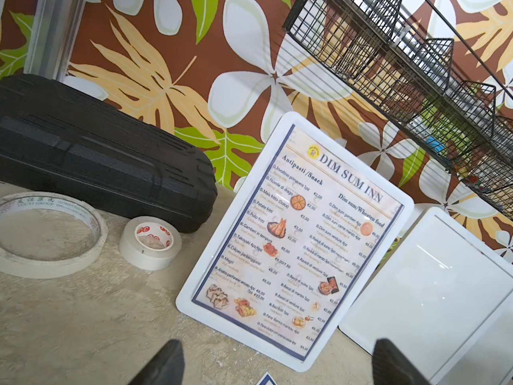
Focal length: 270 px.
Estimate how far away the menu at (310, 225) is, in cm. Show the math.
Real size ≈ 19.5 cm
Opposite edges: (246, 330), (348, 165)
Apparent size = √((348 − 246)² + (330 − 165)²) = 194 px
Distance from the camera = focal length × real size / apparent size = 270 × 19.5 / 194 = 27.1 cm
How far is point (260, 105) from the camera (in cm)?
51.7
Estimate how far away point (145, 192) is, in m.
0.307
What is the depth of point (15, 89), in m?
0.275
